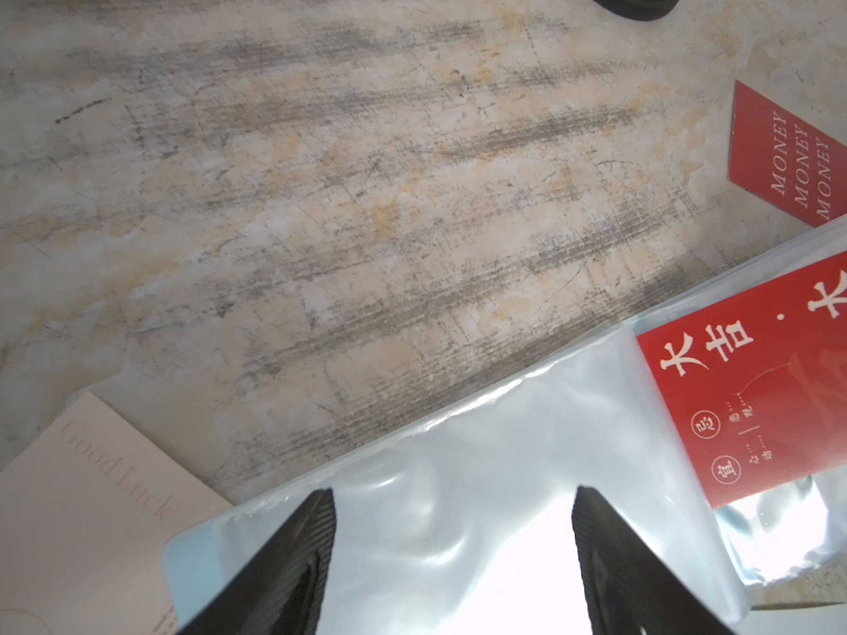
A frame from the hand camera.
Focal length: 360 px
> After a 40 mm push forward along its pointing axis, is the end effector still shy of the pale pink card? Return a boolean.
False
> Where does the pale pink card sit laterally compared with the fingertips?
Close to 137 mm left.
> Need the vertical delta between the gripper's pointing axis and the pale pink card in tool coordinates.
Just 34 mm down.
